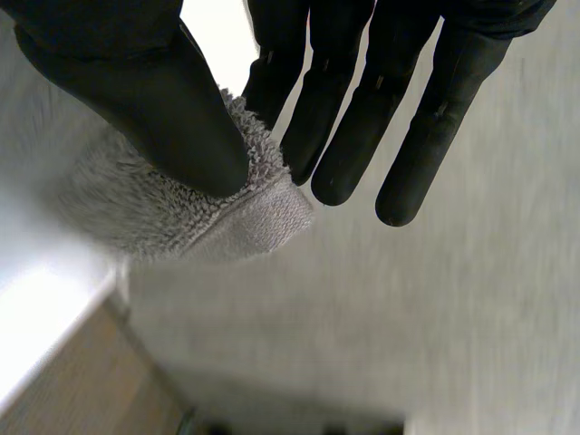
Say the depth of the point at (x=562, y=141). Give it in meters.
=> Around 0.556 m
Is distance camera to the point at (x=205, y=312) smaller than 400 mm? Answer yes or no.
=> No
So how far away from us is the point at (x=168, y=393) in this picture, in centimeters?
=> Around 123.9 cm
